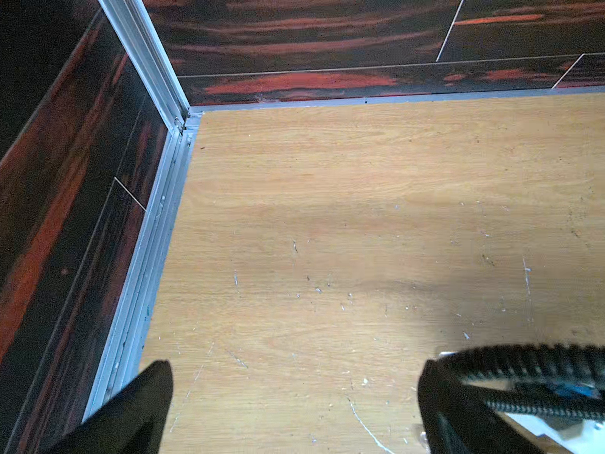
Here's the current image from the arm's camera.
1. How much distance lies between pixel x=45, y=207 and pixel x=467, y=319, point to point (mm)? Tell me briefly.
The estimated distance from pixel x=467, y=319 to pixel x=45, y=207 is 470 millimetres.
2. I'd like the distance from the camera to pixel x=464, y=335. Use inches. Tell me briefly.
The estimated depth of pixel x=464, y=335 from the camera is 11.2 inches.
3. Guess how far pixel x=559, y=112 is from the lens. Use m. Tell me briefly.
Along the camera's viewing axis, pixel x=559, y=112 is 0.433 metres out.
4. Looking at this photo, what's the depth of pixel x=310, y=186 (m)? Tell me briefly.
In camera coordinates, pixel x=310, y=186 has a depth of 0.381 metres.
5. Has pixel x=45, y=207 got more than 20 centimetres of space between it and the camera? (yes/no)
yes
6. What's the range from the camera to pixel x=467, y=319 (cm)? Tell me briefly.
The distance between the lens and pixel x=467, y=319 is 29.1 centimetres.
